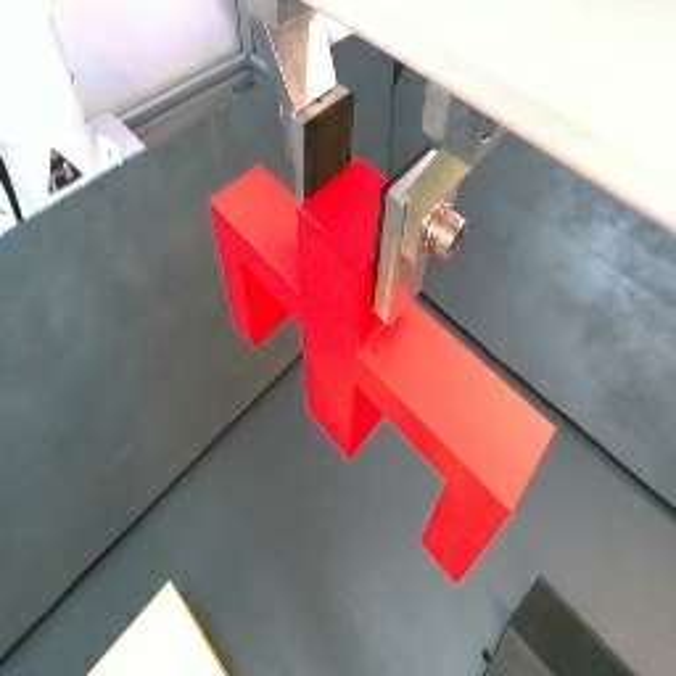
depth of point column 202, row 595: 35 cm
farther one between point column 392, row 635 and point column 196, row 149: point column 196, row 149
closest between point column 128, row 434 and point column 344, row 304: point column 344, row 304
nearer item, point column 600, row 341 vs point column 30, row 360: point column 30, row 360
